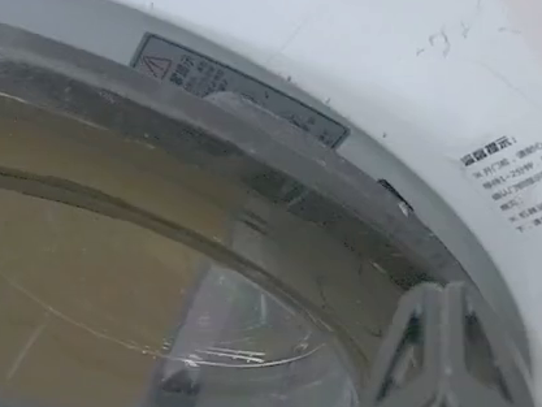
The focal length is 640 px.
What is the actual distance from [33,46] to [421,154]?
0.12 meters

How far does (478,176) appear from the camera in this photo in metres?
0.23

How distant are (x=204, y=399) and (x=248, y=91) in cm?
33.3

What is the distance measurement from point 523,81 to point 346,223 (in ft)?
0.24

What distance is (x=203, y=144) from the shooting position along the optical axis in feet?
0.67

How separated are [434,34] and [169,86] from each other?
3.19 inches

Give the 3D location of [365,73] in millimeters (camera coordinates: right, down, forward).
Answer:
(31, -43, 214)

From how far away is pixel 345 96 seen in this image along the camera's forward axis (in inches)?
8.78

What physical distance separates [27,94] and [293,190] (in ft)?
0.26

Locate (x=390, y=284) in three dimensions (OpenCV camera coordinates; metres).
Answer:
(0.043, 0.029, 0.230)

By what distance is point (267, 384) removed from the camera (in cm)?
46.1

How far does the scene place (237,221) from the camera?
229mm

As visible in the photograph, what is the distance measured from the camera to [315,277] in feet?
0.79

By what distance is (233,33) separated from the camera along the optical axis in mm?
218

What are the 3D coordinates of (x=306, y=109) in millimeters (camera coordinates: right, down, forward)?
(12, -31, 220)

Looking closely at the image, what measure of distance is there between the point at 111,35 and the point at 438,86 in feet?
0.33

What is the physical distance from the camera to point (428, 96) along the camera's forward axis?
213 mm

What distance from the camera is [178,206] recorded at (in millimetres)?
233
